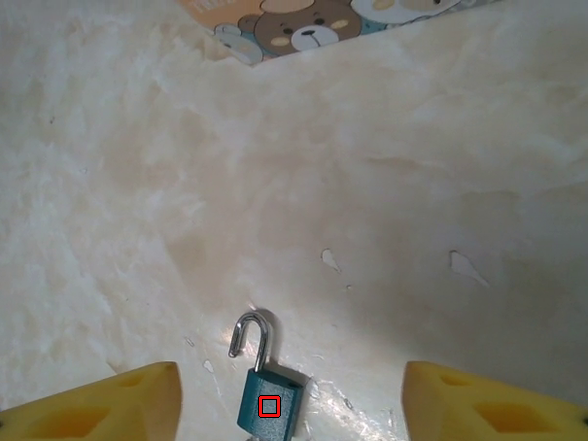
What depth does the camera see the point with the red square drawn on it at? 15.8 centimeters
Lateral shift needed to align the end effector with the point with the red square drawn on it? left: 0.9 centimeters
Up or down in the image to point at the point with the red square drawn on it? down
